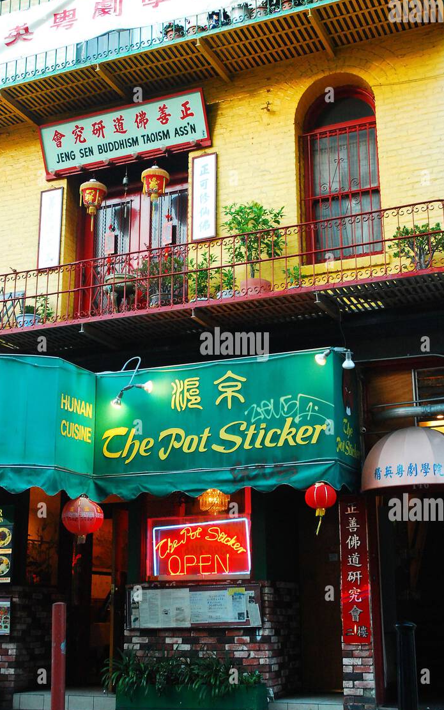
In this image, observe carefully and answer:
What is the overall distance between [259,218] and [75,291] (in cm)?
322

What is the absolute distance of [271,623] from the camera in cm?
1196

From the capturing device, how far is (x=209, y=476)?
11663 millimetres

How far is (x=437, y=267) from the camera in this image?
1118 cm

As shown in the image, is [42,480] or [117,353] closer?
[42,480]

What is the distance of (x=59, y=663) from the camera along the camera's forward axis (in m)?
8.42

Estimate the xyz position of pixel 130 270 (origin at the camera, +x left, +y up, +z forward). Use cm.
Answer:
(156, 145, 1448)

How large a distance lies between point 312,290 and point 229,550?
3978 millimetres

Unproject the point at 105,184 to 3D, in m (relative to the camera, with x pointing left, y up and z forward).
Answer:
(2.17, 3.16, 15.77)

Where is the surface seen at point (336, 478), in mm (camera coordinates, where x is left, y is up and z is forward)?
(-1496, -1613, 10984)

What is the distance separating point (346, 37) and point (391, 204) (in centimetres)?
292

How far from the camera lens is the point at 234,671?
11.5 metres

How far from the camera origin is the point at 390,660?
1188cm

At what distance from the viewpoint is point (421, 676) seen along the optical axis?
12667 millimetres

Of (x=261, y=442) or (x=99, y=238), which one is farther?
(x=99, y=238)

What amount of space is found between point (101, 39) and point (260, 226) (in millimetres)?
5331

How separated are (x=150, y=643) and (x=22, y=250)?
24.3 ft

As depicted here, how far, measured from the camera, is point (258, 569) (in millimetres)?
12019

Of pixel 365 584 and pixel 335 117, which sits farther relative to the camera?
pixel 335 117

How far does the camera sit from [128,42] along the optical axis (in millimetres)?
15269

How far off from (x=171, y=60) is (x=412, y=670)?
35.6ft
